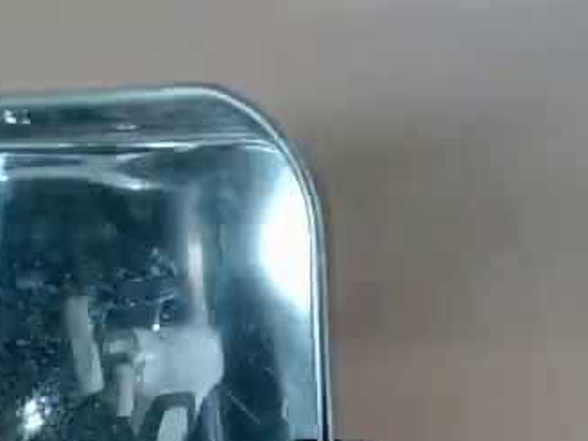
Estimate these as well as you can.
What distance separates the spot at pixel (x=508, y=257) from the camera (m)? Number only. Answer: 0.442
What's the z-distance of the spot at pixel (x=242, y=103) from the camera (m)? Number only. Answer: 0.130
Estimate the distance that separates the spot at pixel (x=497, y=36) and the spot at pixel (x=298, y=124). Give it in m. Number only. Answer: 0.136
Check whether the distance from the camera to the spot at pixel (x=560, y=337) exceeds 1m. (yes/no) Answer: no
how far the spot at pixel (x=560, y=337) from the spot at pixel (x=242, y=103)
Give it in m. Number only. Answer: 0.382
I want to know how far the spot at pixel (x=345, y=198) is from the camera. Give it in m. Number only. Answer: 0.454
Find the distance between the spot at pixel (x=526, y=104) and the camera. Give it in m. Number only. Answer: 0.418
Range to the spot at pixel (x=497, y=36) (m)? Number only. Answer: 0.412
